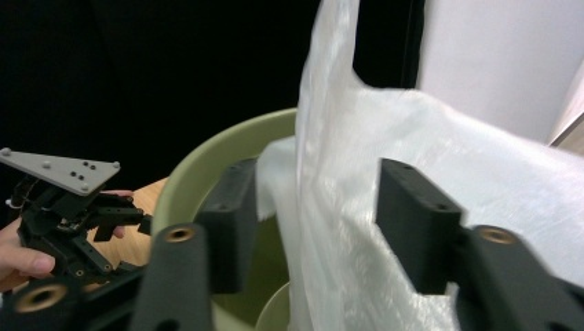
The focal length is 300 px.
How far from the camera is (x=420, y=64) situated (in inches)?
68.27

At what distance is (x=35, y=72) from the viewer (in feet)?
2.889

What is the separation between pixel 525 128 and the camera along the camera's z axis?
1.498m

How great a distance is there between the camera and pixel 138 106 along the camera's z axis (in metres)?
1.084

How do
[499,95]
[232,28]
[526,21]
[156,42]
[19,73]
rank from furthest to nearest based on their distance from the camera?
[499,95]
[526,21]
[232,28]
[156,42]
[19,73]

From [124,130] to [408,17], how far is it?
1.244m

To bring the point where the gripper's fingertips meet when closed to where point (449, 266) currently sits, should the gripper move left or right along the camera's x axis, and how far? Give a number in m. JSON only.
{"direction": "right", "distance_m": 0.030}

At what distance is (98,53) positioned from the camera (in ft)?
3.114

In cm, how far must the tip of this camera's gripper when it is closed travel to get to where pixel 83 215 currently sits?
26.5

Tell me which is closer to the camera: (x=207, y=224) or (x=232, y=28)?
(x=207, y=224)

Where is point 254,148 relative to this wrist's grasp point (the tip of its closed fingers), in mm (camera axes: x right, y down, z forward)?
(-40, -21, 137)

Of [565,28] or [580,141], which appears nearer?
[565,28]

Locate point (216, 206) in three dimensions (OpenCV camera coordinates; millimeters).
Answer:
(-19, 10, 76)

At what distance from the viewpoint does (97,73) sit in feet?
3.184

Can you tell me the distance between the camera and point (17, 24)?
32.21 inches

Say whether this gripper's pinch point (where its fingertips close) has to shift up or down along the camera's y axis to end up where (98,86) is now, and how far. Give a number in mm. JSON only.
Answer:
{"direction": "up", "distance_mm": 268}

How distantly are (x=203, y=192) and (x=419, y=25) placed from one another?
5.386 feet

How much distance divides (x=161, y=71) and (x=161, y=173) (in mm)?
408

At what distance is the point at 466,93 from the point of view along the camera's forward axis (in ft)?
5.321

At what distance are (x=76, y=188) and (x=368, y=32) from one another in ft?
4.664

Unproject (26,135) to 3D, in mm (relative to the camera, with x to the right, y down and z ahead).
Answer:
(-832, -92, 936)

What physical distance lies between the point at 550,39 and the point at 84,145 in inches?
76.06

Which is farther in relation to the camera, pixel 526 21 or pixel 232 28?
pixel 526 21

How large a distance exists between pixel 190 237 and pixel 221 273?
0.016m

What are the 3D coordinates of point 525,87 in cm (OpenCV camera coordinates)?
(112.6, -37.3, 142.8)

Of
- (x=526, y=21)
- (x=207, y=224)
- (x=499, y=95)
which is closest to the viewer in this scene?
(x=207, y=224)

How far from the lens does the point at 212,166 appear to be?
22.2 cm
